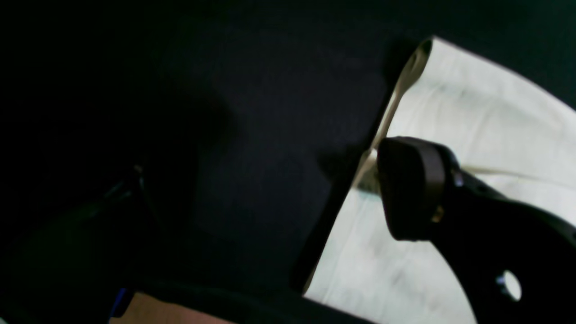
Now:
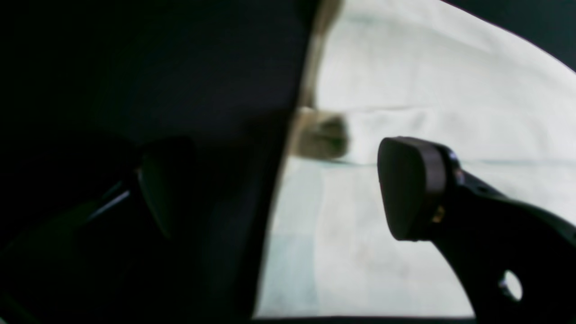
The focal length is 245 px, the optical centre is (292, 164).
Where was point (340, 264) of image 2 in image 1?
[375, 278]
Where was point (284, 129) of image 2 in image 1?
[354, 163]
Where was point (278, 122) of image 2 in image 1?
[351, 157]
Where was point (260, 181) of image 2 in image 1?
[327, 198]
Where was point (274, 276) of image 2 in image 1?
[323, 272]
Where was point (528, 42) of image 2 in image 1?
out of view
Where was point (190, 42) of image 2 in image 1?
[299, 87]
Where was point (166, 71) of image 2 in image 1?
[278, 107]
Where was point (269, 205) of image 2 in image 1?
[330, 218]
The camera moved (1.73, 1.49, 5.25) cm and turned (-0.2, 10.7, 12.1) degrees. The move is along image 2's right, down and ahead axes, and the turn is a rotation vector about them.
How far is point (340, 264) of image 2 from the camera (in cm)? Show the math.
In image 1: (375, 278)
Lens distortion: small
With the camera's turn undone = (375, 278) rotated by (0.2, -10.7, -12.1) degrees = (347, 257)
Disparity in x = 347 - 340 = 7 px, too small to triangulate
Depth by eye ≈ 17.1 cm
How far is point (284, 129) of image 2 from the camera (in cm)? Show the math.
In image 1: (354, 163)
Lens distortion: small
With the camera's turn undone = (354, 163) rotated by (0.2, -10.7, -12.1) degrees = (306, 154)
Disparity in y = 154 - 129 = 25 px
Pixels from centre = 154 - 164 = -10 px
Depth = (focal length · move down - pixels from centre · move ahead) / disparity = (245 · 1.49 - (-10) · 5.25) / 25 = (365.05 - (-52.5)) / 25 = 417.55 / 25 = 16.7 cm
